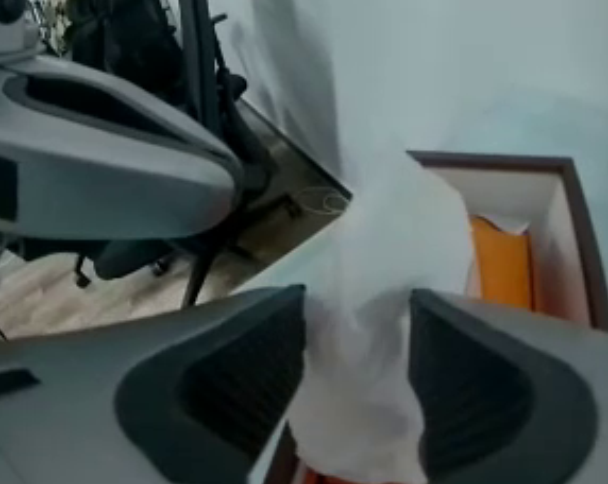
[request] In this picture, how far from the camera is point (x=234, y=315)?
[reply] Approx. 96 millimetres.
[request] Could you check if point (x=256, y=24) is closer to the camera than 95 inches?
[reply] Yes.
